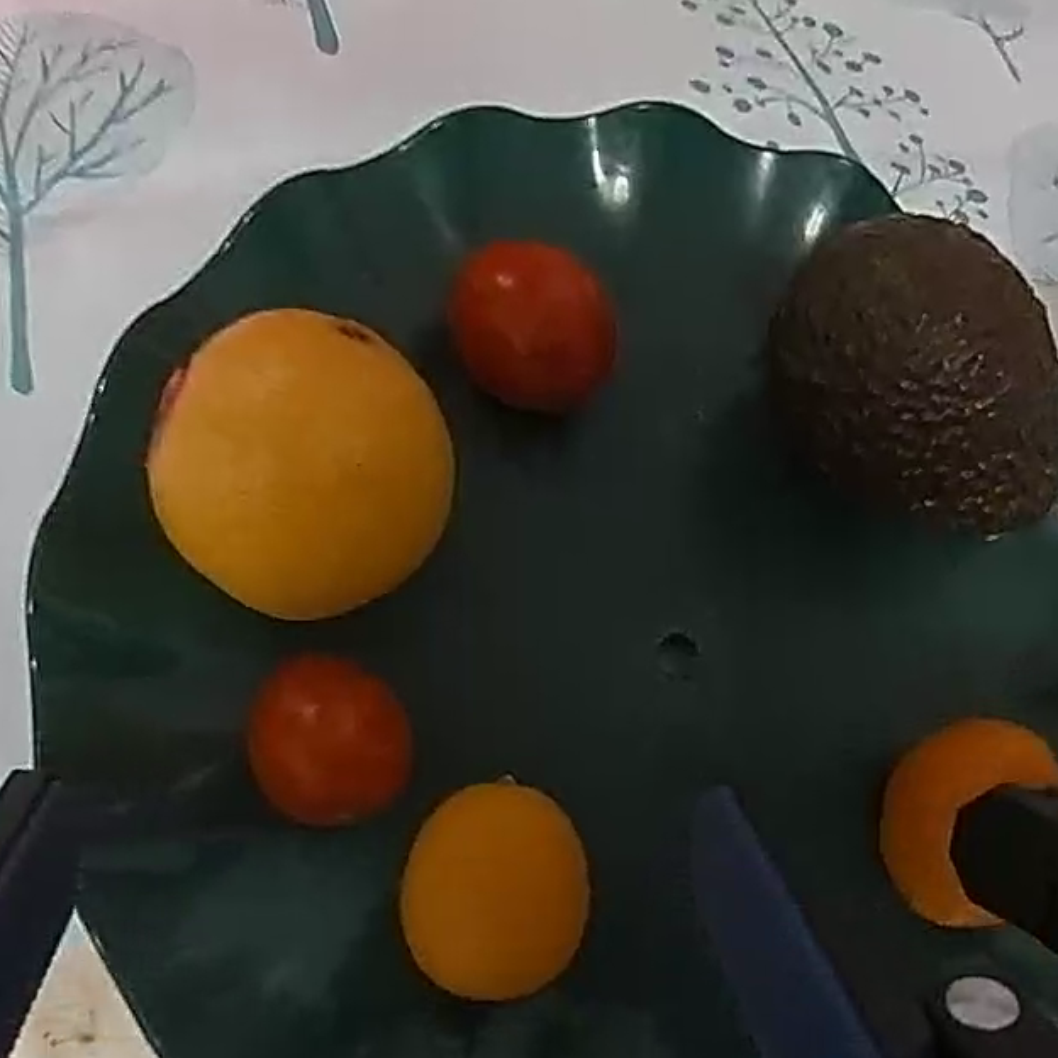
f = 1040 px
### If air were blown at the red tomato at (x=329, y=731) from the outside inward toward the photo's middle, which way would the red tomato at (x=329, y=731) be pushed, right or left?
right

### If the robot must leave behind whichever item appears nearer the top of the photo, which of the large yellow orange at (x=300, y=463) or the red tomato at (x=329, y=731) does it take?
the red tomato

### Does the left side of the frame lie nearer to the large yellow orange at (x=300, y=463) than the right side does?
yes

